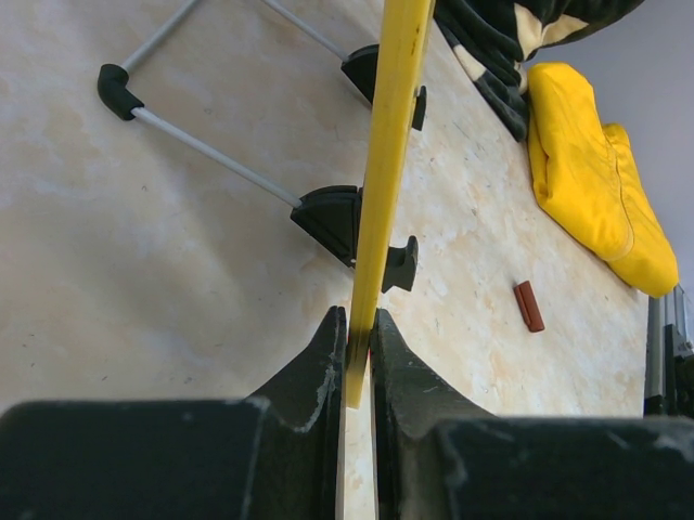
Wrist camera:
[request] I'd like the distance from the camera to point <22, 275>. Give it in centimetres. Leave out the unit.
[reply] 15
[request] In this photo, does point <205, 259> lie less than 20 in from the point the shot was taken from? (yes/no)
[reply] Yes
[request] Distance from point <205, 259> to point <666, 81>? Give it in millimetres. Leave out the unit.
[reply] 788
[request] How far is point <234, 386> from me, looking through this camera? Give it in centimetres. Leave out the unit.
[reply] 18
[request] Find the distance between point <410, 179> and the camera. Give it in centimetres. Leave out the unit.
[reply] 34
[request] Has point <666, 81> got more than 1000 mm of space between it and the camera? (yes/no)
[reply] No
